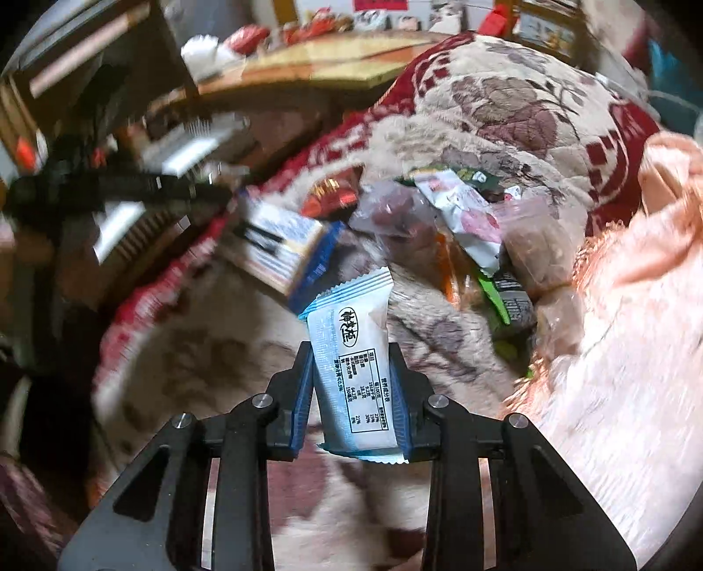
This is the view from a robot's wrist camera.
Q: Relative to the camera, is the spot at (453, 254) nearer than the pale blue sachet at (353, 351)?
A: nope
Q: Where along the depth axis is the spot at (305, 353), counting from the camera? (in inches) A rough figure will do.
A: around 4 in
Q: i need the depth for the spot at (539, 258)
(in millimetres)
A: around 135 mm
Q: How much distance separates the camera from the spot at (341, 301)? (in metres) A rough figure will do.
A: around 0.11 m
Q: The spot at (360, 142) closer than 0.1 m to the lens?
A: nope
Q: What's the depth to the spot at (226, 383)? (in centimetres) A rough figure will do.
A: around 17 cm
